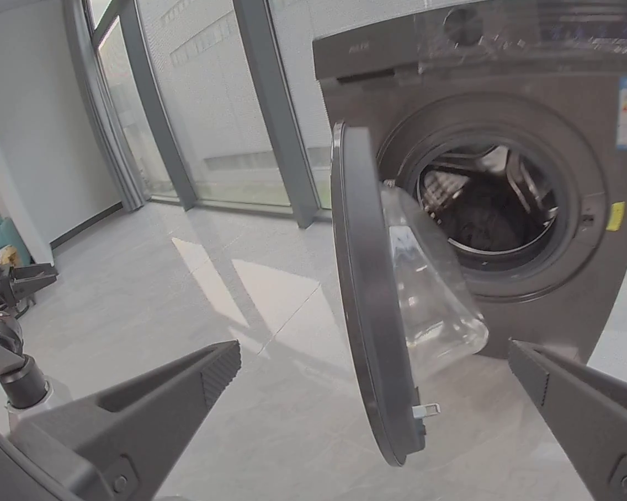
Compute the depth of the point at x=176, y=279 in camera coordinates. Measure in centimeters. Estimated at 157.3 cm.
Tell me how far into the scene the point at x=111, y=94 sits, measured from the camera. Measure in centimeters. I'd estimate 268.5 cm.
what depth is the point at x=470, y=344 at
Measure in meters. Looks like 0.306 m.
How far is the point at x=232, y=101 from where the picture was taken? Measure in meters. That's 1.606 m.
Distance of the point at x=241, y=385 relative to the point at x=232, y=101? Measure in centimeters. My estimate is 152.9 cm.
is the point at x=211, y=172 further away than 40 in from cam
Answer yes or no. Yes.
